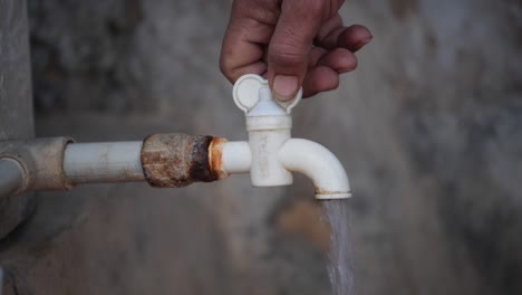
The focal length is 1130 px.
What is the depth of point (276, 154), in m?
0.646
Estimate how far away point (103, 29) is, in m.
0.965
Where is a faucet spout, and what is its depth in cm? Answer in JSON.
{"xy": [316, 168], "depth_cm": 63.6}
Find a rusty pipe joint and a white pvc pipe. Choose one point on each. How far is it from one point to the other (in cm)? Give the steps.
Rusty pipe joint: pixel (181, 160), depth ≈ 65.0 cm
White pvc pipe: pixel (103, 162), depth ≈ 65.9 cm
Difference across the image ≈ 4.6 cm
Depth difference = 65.9 - 65.0 = 0.9 cm
Straight-line distance = √(difference across the image² + depth difference²) = √(4.6² + 0.9²) = 4.7 cm
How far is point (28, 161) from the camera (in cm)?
65.5
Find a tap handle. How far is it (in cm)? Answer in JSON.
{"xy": [254, 91], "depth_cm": 66.4}
